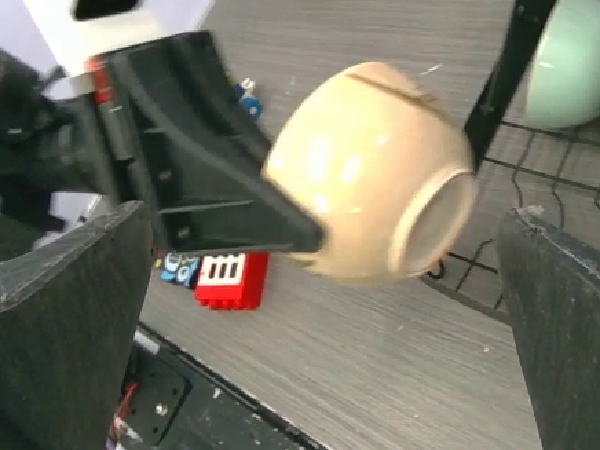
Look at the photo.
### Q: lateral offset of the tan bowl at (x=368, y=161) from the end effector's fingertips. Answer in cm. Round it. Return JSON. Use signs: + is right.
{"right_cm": 2}

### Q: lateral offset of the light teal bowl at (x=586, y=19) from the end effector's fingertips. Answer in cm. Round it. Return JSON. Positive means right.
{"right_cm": 18}

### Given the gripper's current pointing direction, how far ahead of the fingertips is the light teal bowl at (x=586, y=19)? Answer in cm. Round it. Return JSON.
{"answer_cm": 26}

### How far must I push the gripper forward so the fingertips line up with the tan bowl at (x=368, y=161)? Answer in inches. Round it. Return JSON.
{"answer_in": 3}

